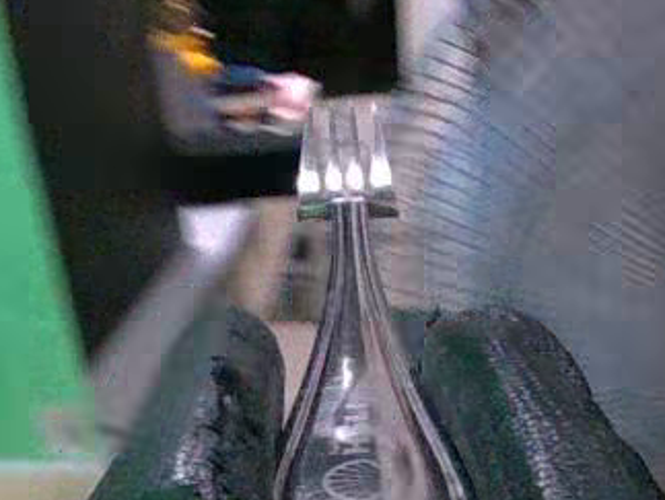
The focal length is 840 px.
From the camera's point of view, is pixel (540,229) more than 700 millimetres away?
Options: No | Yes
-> No
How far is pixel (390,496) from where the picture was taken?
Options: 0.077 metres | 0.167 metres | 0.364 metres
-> 0.077 metres
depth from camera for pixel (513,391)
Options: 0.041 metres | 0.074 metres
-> 0.074 metres
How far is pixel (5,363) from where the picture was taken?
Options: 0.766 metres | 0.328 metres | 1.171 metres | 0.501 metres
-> 0.328 metres
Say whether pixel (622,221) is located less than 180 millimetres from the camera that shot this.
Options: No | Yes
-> No
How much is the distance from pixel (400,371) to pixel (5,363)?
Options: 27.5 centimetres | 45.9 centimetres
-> 27.5 centimetres
